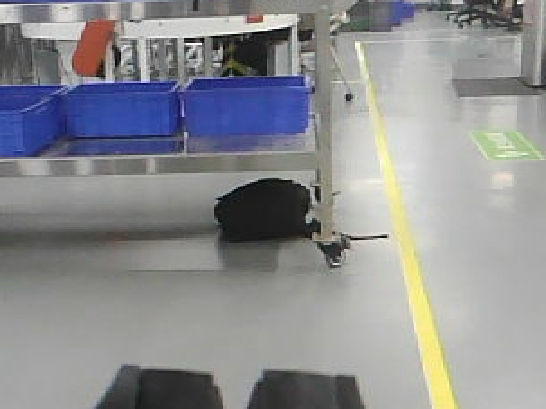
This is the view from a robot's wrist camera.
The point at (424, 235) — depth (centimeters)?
310.3 cm
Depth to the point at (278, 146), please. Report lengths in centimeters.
286.5 cm
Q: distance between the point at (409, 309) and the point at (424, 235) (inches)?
26.1 in
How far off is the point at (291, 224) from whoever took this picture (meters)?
3.078 m
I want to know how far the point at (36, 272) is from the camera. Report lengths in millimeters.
2780 mm
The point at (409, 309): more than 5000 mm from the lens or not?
No
